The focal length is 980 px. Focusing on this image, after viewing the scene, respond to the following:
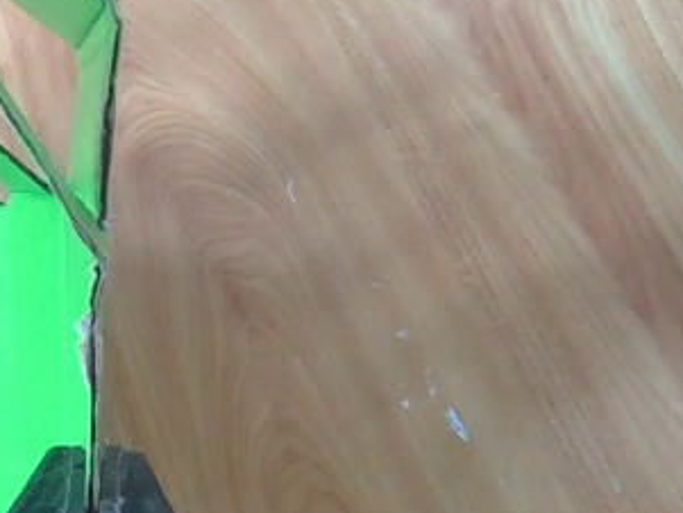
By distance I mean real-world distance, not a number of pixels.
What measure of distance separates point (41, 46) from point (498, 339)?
177 millimetres

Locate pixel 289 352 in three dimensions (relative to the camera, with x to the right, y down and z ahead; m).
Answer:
(-0.015, 0.026, 0.271)

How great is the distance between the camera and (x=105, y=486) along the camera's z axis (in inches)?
4.61

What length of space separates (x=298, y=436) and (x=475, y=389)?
0.05m

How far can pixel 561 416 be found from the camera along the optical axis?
9.72 inches

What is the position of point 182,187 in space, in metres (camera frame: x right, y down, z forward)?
(-0.048, -0.021, 0.293)

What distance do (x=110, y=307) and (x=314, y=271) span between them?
2.55 inches

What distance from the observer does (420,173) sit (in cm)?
27.3

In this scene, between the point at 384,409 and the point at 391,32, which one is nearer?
the point at 384,409

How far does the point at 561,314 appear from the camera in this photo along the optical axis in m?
0.25

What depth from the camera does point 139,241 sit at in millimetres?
293

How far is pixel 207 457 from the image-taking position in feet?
0.88

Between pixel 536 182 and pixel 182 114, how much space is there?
0.342ft

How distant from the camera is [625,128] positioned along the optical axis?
260mm

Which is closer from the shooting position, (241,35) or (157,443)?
(157,443)

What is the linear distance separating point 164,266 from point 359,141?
0.215ft

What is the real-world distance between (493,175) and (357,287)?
0.04 m

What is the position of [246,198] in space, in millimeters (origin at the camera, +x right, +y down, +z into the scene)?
(-28, -17, 286)

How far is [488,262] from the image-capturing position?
26.1 cm

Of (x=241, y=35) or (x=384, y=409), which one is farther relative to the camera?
(x=241, y=35)

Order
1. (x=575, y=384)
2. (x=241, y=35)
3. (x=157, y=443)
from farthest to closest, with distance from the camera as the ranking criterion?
(x=241, y=35)
(x=157, y=443)
(x=575, y=384)

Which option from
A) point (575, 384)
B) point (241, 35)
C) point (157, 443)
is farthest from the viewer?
point (241, 35)

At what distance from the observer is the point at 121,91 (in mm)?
309
